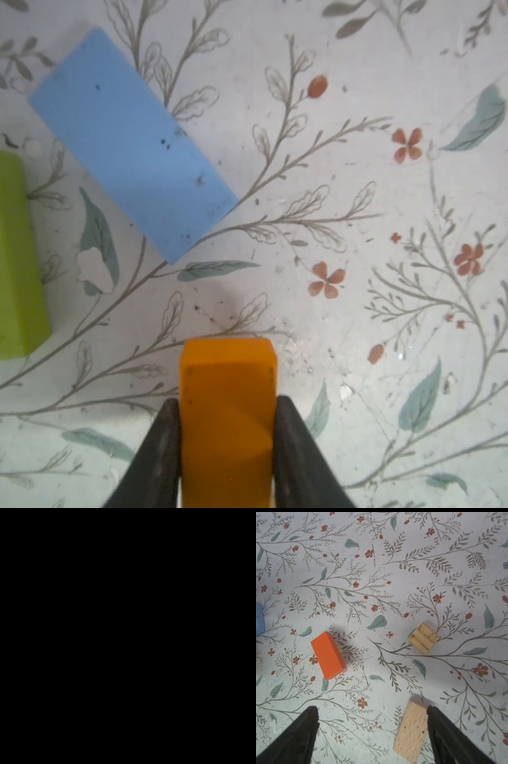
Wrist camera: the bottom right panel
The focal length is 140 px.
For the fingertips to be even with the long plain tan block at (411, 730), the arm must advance 1.7 inches.
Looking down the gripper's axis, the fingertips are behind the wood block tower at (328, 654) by 4.2 inches.
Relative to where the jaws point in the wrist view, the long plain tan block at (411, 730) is 3.4 inches down.
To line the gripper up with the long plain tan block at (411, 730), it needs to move 1.9 inches to the right.
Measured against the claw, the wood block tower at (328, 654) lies left.
